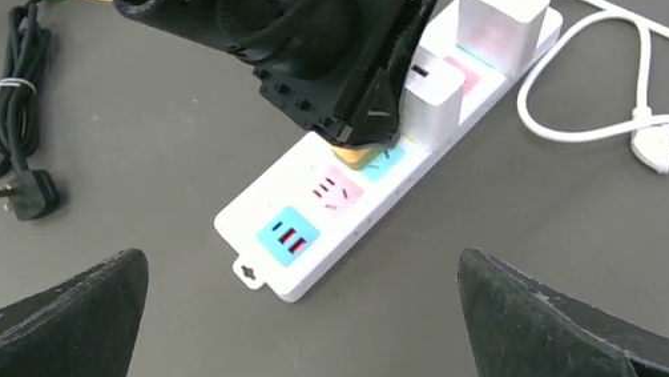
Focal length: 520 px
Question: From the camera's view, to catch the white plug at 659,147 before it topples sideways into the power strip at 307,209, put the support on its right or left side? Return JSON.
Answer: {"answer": "left"}

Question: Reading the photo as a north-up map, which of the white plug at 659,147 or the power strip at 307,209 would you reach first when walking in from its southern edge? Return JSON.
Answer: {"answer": "the power strip"}

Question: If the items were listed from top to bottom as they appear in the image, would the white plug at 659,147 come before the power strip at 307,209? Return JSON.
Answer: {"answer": "yes"}

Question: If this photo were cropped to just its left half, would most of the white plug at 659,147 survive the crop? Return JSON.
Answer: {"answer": "no"}

